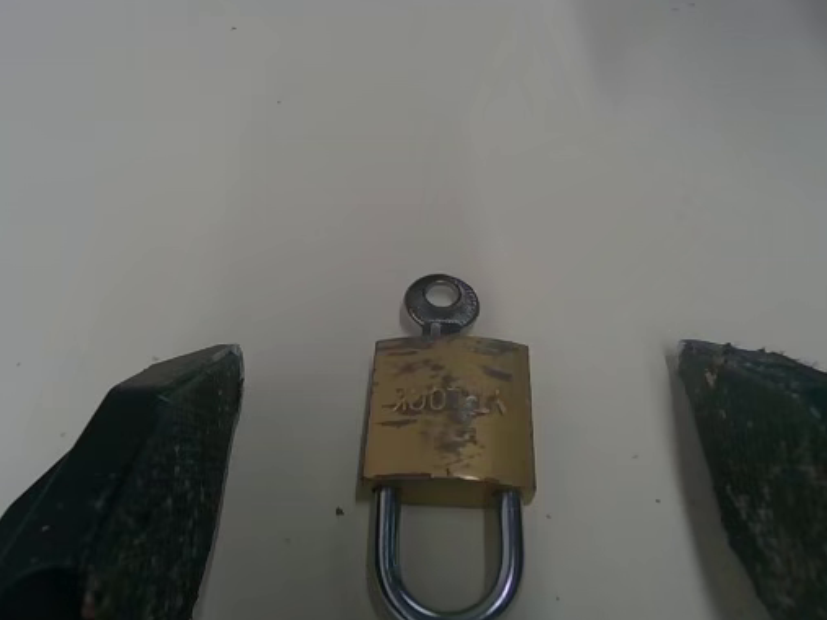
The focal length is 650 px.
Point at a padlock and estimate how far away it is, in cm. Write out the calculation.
Location: (449, 438)
Edges: (364, 455), (532, 455)
Apparent size = 532 − 364 = 168 px
Actual size ≈ 2.4 cm
Distance from the camera = focal length × actual size / apparent size = 650 × 2.4 / 168 = 9.3 cm
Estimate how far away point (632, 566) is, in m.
0.09
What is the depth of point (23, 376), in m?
0.11
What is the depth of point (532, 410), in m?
0.10
